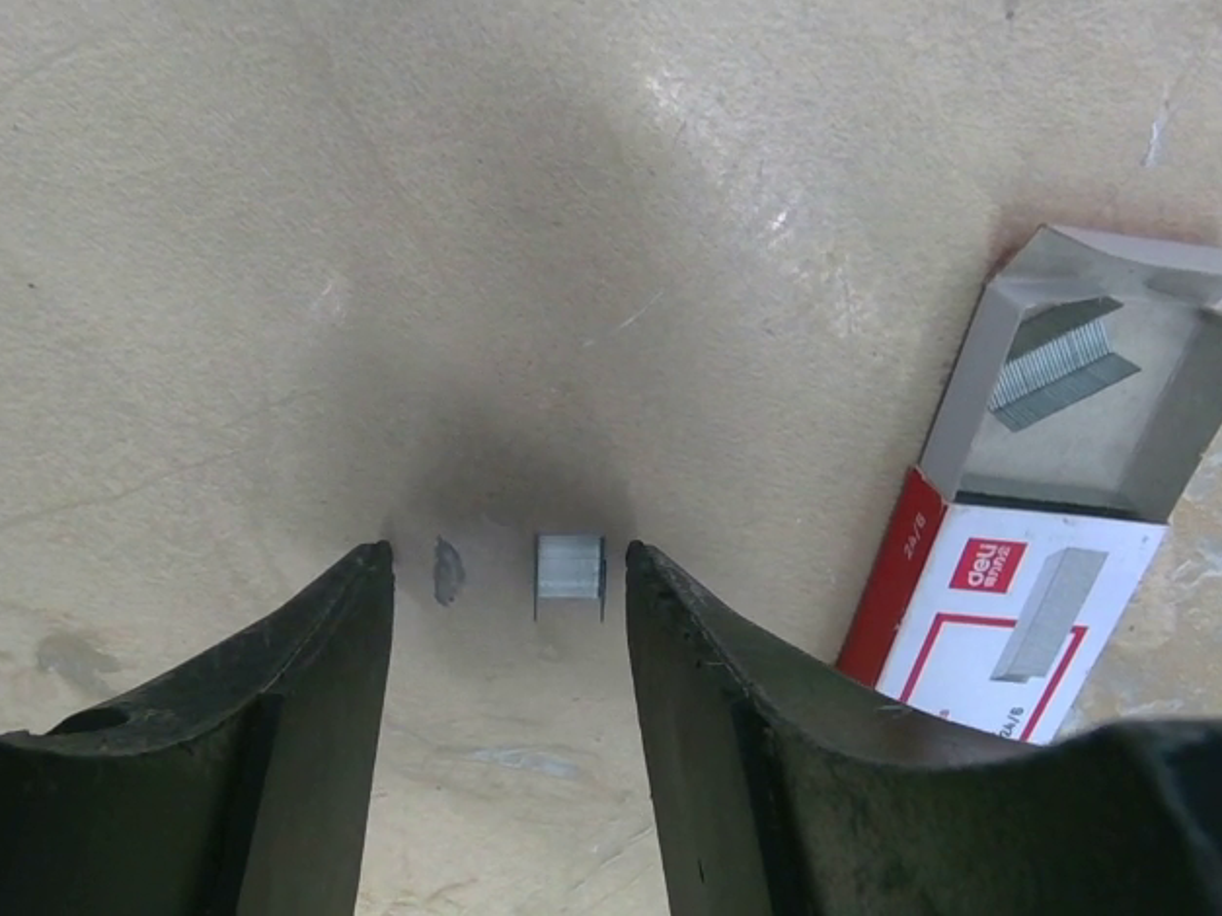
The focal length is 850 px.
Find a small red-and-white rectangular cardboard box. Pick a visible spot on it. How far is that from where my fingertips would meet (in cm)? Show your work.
Where the fingertips would meet: pixel (503, 610), depth ≈ 14.8 cm
Small red-and-white rectangular cardboard box: pixel (1104, 365), depth ≈ 13.2 cm
Forward = object depth - fingertip depth = 13.2 - 14.8 = -1.6 cm
Right of the fingertips ≈ 9.5 cm
Down from the fingertips ≈ -4.1 cm
Distance = √(forward² + right² + down²) = √((-1.6)² + 9.5² + (-4.1)²) = 10.5 cm
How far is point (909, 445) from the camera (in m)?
0.144
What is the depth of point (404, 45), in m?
0.116
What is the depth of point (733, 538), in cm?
15.2
